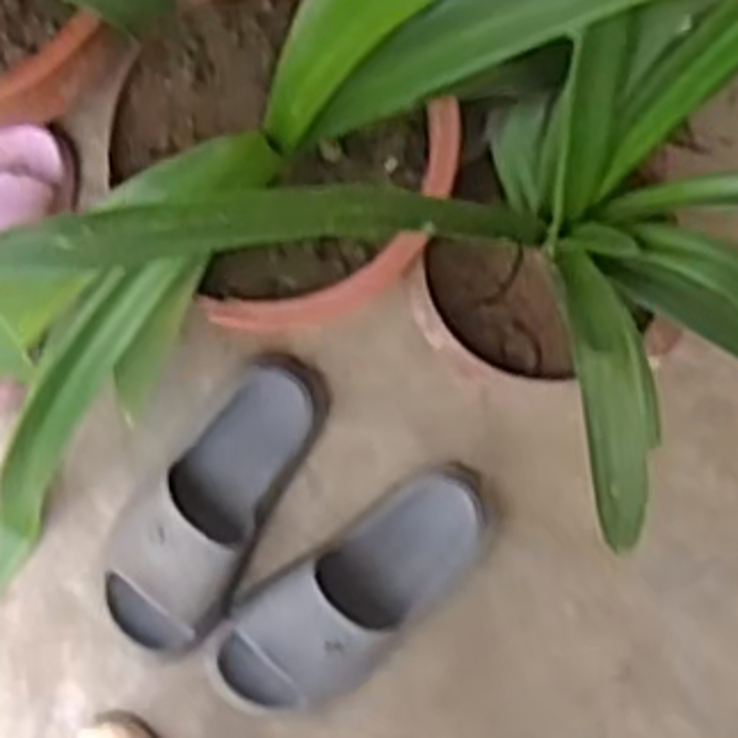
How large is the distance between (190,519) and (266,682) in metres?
0.152

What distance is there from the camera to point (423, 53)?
85.2cm

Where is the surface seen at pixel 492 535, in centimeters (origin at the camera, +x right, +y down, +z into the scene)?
(10.6, 14.4, 112.2)

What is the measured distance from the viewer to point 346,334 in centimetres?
113.3

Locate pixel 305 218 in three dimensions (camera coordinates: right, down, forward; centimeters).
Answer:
(-4.2, -9.8, 86.6)

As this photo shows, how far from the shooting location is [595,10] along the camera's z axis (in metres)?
0.812

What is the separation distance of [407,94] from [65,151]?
1.238ft

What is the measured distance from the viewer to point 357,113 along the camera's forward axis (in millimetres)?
887

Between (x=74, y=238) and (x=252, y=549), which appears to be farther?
(x=252, y=549)

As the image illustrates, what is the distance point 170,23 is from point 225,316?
0.731 feet

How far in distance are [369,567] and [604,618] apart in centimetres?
22.1

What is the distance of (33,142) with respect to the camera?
3.668ft

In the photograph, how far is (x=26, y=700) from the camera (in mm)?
1121

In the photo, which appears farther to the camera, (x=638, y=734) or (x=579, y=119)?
(x=638, y=734)

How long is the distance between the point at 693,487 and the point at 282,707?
40.0cm

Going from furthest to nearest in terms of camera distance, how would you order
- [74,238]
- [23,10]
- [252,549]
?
[252,549] → [23,10] → [74,238]

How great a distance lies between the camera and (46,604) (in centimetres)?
112.1

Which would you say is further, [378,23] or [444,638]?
[444,638]

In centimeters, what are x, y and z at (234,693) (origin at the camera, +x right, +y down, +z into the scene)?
(-11.6, 27.8, 109.9)

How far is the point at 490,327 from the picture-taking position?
1.038 meters

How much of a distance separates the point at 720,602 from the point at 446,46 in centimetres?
55.4

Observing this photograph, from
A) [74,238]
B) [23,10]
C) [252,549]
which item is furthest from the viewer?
[252,549]

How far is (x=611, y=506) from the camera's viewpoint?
2.791 ft
